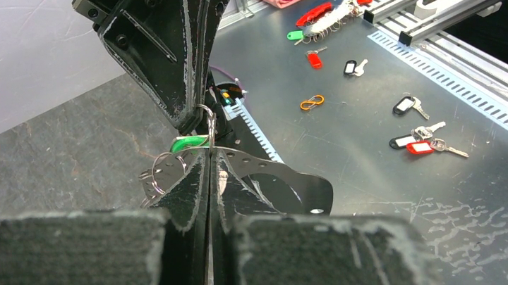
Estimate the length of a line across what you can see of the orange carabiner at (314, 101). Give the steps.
Real size ≈ 5.3 cm
Endpoints: (300, 108), (323, 97)
Size in the image = √((323 − 300)² + (108 − 97)²) = 25 px
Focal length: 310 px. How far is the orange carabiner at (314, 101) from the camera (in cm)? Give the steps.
Distance from the camera = focal length × real size ÷ size in the image = 310 × 5.3 ÷ 25 = 65.7 cm
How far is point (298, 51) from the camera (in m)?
0.74
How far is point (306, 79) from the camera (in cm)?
67.2
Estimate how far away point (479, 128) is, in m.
0.51
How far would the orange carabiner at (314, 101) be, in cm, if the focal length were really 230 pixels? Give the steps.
Distance from the camera = focal length × real size ÷ size in the image = 230 × 5.3 ÷ 25 = 48.8 cm
